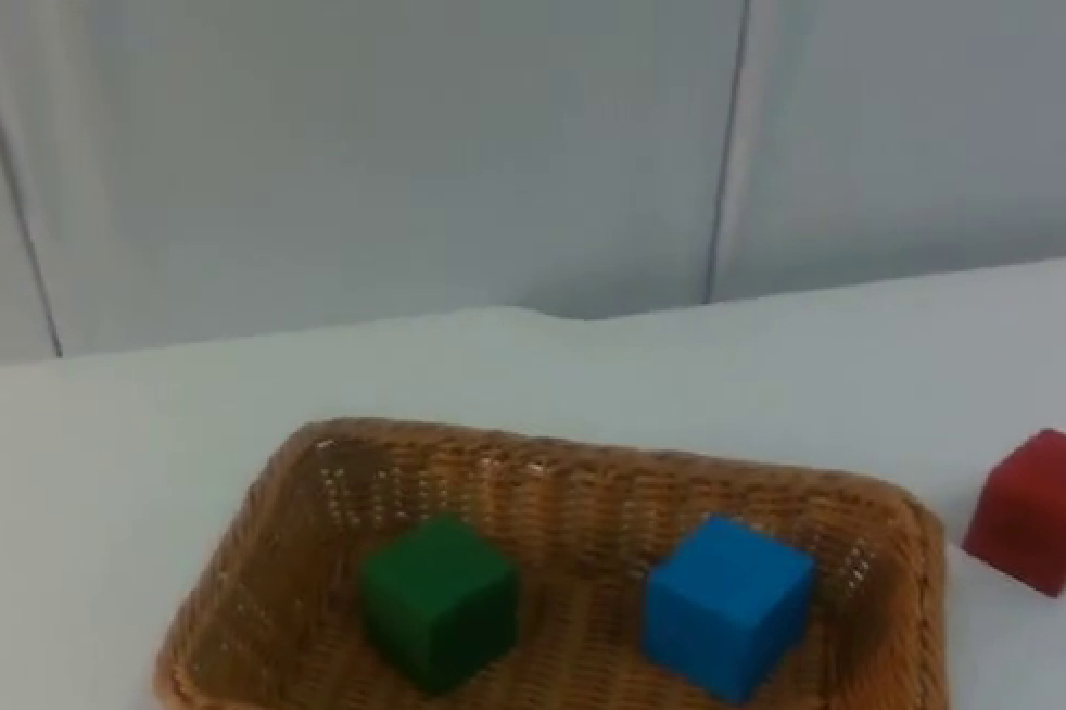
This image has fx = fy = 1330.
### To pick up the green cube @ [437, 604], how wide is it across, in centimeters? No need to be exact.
~7 centimeters

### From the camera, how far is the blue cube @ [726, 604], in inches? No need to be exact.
~21 inches

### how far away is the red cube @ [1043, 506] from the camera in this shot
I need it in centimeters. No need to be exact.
~59 centimeters

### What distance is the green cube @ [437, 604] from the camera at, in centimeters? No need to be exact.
~54 centimeters

